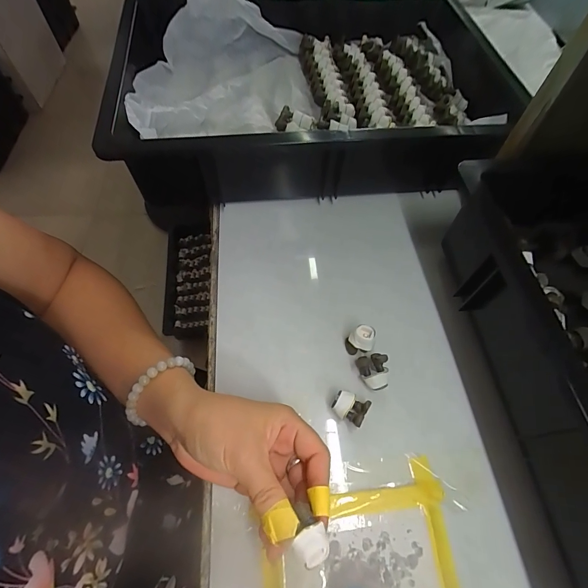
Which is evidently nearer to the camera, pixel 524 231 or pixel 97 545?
pixel 97 545

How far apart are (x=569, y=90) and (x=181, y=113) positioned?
365 mm

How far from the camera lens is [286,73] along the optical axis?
0.487 m

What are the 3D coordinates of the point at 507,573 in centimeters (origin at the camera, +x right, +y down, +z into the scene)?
(15.2, 19.9, 24.5)

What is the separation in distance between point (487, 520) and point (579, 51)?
356 millimetres

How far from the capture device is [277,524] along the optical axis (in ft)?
0.646

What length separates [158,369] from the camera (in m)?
0.259

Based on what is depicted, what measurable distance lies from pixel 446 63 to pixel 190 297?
99.5cm

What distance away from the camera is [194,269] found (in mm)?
1266

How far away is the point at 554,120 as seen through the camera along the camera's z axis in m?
0.302

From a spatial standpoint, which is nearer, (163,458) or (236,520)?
(236,520)

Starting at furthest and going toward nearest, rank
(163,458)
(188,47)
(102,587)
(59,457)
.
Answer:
(188,47) > (163,458) > (102,587) > (59,457)

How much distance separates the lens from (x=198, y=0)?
1.589ft

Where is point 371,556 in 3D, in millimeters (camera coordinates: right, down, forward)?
(55, 186, 244)

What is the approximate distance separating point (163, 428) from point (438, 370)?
24.4 cm

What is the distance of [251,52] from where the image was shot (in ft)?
1.580

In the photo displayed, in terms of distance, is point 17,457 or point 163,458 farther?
point 163,458

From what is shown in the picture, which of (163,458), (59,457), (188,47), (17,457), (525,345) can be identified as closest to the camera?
(17,457)

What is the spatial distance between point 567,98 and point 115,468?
0.461 meters

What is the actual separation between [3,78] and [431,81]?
7.254 ft

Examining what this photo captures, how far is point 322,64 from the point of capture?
487mm

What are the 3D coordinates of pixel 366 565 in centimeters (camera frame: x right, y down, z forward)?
(5.1, 19.0, 24.1)

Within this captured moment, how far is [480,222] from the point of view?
0.355m
